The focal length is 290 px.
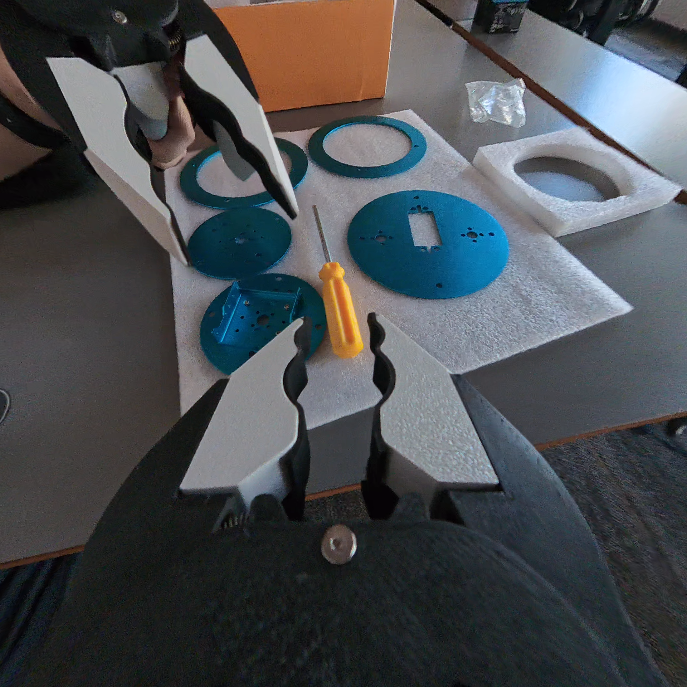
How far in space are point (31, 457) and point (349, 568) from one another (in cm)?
19.5

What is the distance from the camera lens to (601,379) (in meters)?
0.164

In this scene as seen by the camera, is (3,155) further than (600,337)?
Yes

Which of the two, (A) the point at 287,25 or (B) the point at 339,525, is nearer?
(B) the point at 339,525

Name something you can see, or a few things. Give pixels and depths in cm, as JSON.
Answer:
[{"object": "white foam sheet", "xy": [483, 316], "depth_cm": 18.5}, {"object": "orange-handled screwdriver", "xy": [338, 308], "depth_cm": 17.0}, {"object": "orange box", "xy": [308, 48], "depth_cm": 30.7}, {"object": "plastic bag", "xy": [496, 100], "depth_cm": 31.9}, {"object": "rectangular cutout", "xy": [427, 243], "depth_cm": 22.1}]

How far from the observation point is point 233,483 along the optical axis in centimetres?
6.4

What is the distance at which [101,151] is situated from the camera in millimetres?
139

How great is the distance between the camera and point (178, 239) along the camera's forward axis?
0.509 feet

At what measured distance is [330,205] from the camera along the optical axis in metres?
0.247

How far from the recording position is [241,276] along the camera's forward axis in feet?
0.671

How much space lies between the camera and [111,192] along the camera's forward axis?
27.0 centimetres

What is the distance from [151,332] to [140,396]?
4.5cm

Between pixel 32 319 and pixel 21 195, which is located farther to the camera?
pixel 21 195

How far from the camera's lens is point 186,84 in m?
0.160

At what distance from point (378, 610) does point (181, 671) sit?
1.06 inches

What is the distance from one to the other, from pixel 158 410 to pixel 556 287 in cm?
26.1

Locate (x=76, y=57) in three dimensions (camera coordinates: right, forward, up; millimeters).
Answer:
(-126, 136, 135)

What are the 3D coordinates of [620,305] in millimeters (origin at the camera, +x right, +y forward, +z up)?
(179, 186, 25)
